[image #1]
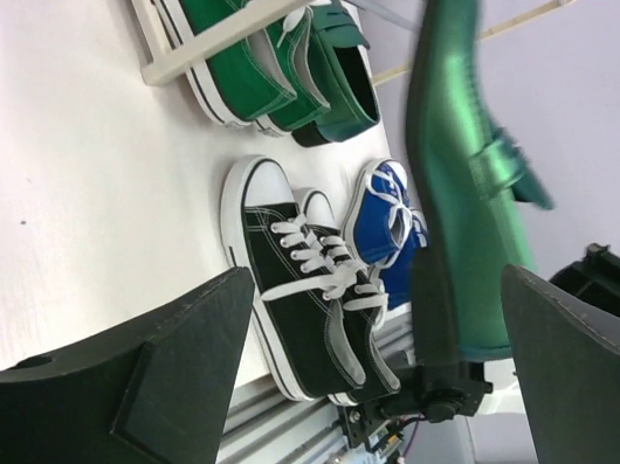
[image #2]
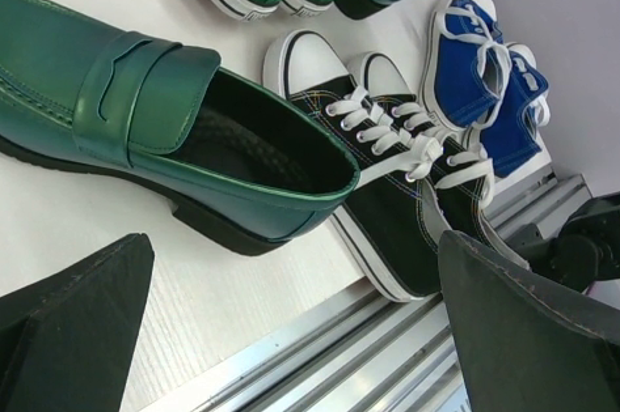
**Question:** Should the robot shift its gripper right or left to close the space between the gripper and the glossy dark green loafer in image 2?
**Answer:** Left.

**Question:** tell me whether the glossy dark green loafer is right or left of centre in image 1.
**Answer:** Right.

